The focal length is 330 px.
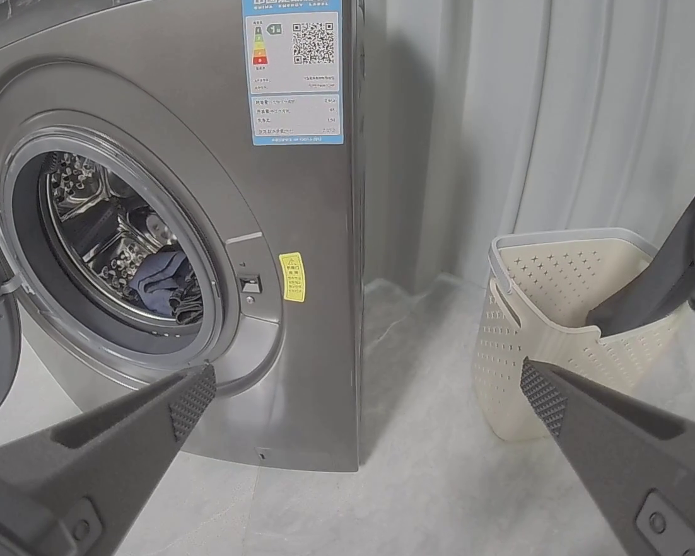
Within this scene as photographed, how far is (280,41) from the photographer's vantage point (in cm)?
17.4

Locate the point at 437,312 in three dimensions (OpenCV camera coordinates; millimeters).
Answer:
(254, 103, 930)

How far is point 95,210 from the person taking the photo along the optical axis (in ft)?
1.830

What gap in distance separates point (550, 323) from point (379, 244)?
59.9cm

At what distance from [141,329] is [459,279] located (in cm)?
86.3

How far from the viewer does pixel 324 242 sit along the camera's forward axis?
27.0 cm

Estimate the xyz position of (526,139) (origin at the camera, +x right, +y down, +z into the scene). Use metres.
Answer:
(0.432, -0.316, 0.670)

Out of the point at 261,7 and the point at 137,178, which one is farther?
the point at 137,178

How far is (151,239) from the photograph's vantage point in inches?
26.35

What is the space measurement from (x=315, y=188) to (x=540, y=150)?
31.07 inches

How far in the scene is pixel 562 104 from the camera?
644mm

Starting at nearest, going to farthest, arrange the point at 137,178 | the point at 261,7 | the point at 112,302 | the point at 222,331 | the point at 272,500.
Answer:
the point at 261,7 < the point at 137,178 < the point at 222,331 < the point at 112,302 < the point at 272,500

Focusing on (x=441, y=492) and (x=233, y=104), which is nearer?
(x=233, y=104)

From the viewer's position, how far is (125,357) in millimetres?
420

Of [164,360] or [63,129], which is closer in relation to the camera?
[63,129]

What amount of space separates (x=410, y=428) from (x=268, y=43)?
2.281 feet

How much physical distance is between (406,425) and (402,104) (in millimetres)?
709

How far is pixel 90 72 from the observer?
192 millimetres

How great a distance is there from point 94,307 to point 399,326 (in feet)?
2.288

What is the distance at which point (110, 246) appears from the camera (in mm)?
611

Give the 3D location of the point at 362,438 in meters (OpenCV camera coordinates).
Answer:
(0.028, 0.326, 0.649)

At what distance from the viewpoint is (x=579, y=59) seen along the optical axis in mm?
558

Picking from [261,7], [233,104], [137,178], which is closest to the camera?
[261,7]
